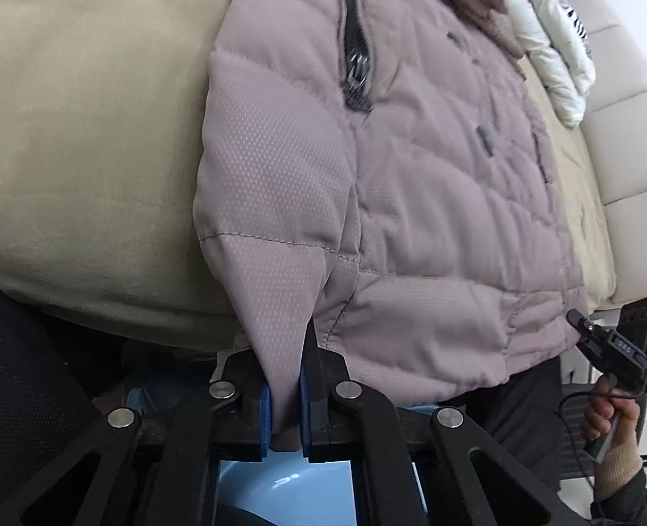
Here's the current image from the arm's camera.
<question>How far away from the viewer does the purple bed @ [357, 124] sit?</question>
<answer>Not found</answer>
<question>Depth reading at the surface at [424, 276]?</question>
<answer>0.184 meters</answer>
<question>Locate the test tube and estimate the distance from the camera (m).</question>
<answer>Test tube not visible</answer>
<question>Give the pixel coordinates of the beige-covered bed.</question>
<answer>[30, 113]</answer>
